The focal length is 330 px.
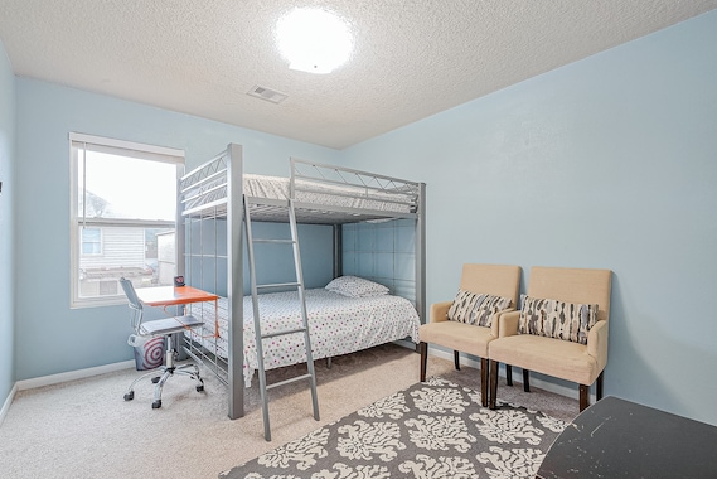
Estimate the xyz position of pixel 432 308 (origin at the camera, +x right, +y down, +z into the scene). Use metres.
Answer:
(0.69, 0.64, 3.19)

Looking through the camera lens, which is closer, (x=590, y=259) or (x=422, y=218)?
(x=590, y=259)

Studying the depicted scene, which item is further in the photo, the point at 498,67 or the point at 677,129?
the point at 498,67

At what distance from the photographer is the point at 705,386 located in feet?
7.45

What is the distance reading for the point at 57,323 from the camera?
9.60 feet

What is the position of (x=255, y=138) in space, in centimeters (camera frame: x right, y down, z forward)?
(-134, -131, 421)

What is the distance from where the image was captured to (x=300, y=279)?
2.56 metres

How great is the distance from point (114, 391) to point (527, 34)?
422 cm

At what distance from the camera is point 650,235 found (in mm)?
2459

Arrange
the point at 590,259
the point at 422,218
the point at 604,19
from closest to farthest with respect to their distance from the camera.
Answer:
1. the point at 604,19
2. the point at 590,259
3. the point at 422,218

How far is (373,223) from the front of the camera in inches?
181

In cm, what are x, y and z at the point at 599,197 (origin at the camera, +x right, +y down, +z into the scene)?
(188, -34, 269)

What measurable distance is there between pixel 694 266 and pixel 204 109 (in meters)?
4.34

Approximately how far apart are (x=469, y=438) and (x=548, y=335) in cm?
102

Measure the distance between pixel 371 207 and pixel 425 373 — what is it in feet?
5.55

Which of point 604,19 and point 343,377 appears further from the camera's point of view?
point 343,377

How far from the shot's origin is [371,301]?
3.57m

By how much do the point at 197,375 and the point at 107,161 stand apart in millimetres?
2272

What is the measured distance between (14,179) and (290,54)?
253cm

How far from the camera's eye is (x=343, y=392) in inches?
111

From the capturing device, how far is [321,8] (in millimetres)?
2009

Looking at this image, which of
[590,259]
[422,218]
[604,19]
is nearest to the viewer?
[604,19]

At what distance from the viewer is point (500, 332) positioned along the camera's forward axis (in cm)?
265
